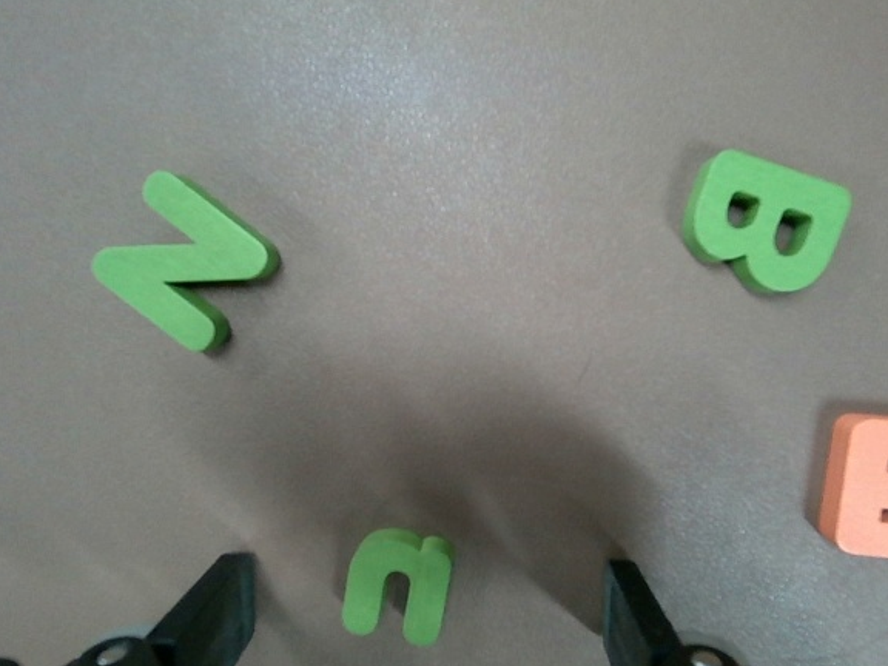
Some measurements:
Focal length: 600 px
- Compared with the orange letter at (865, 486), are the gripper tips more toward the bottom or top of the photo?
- Bottom.
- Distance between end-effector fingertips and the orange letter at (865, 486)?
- 11.0 centimeters.
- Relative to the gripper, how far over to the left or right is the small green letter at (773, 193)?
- Right by 7.5 centimeters.
